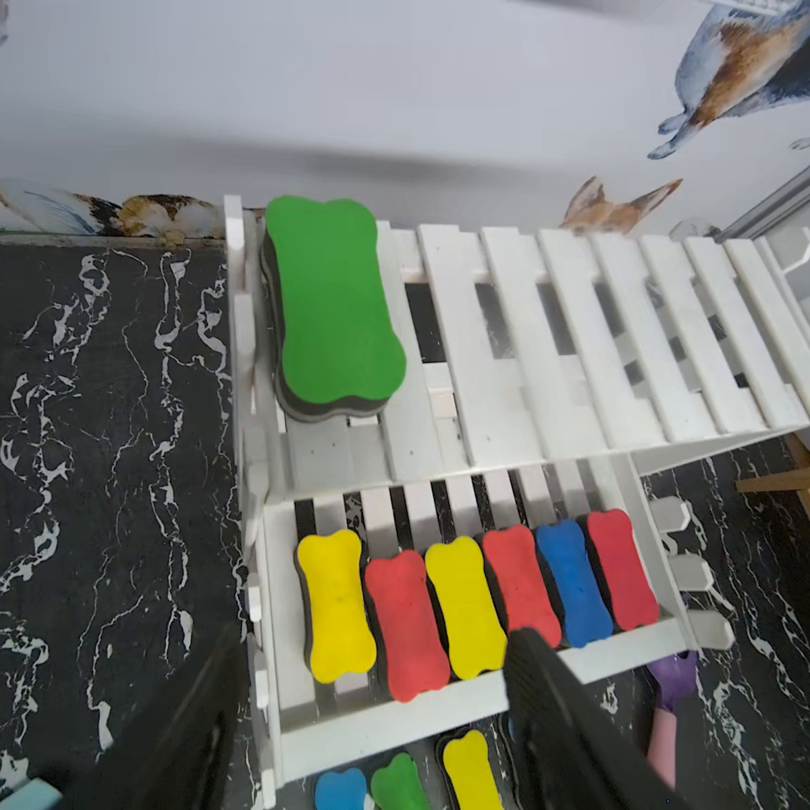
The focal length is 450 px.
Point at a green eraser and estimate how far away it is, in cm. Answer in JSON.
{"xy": [343, 352], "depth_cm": 13.8}
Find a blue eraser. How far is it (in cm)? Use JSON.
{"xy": [559, 538], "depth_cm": 29.7}
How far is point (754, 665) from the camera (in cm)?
47.9
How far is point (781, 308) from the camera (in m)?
0.236
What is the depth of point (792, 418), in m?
0.209
